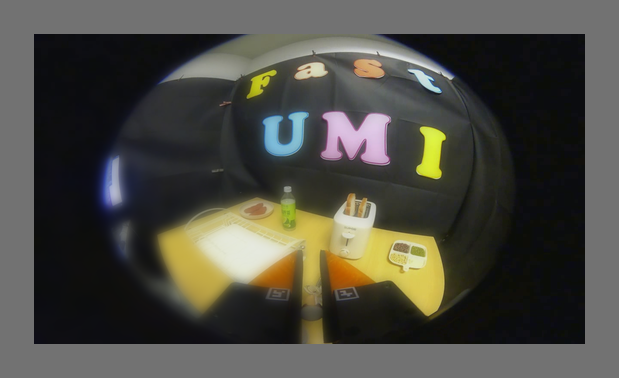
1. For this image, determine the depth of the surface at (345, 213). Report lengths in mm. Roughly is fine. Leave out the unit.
442
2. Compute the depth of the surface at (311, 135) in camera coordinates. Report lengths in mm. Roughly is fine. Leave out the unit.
675
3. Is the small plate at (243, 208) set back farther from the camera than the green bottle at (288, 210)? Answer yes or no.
yes
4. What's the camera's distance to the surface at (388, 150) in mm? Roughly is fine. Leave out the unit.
566
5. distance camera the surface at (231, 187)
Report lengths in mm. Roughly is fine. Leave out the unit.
982
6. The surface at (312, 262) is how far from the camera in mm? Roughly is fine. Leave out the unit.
396
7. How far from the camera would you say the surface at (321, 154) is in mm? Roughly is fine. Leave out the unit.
692
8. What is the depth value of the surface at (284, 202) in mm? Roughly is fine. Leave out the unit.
529
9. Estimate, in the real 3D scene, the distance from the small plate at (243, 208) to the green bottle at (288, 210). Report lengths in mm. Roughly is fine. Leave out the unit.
338
